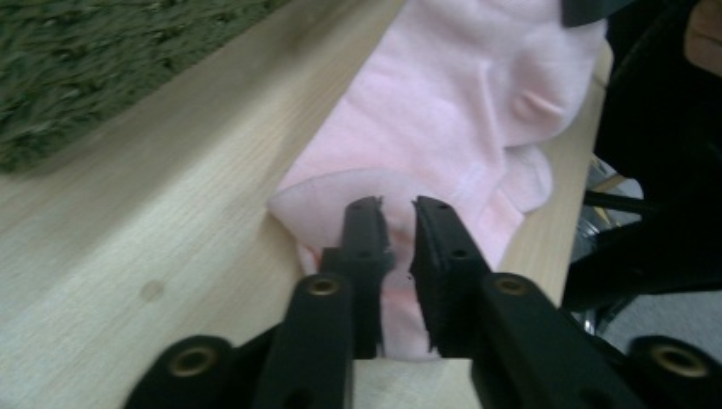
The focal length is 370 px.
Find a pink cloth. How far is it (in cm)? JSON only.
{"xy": [467, 89], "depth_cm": 16.2}
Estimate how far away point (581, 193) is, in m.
0.231
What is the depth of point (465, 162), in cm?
16.5
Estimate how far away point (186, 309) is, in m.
0.111
